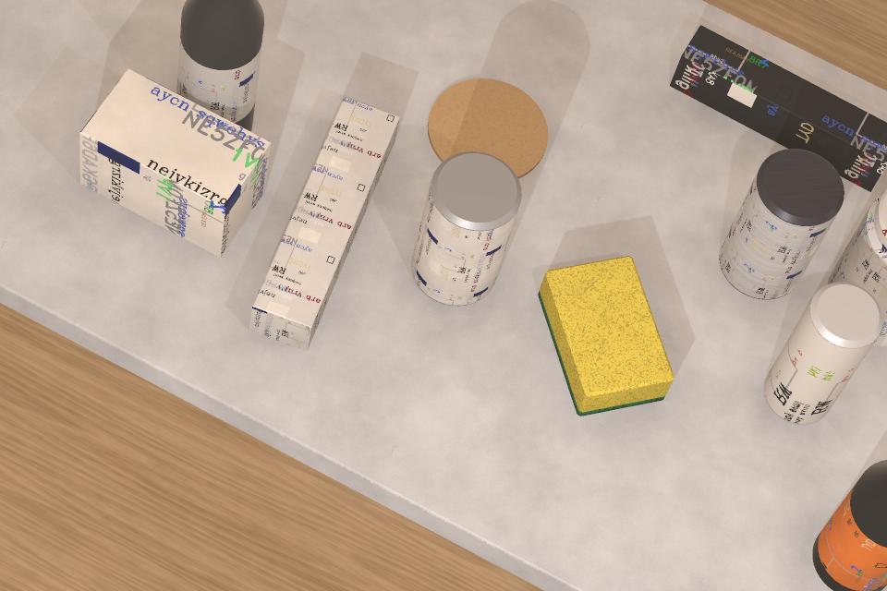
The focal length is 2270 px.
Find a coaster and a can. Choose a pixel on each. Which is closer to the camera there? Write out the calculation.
Coaster: at (489, 124), depth ≈ 178.9 cm
Can: at (465, 227), depth ≈ 160.7 cm
Compare the depths: 160.7 < 178.9
Closer to the camera: can
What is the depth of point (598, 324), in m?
1.679
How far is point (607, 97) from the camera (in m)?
1.822
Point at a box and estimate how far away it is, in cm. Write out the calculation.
Position in the image: (174, 162)
Edge pixels: (90, 118), (255, 204)
Size in the image = √((255 - 90)² + (204 - 118)²) = 186 px
True size ≈ 13.9 cm
Depth = focal length · true size / size in the image = 2270 · 13.9 / 186 = 169.6 cm
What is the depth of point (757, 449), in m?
1.688
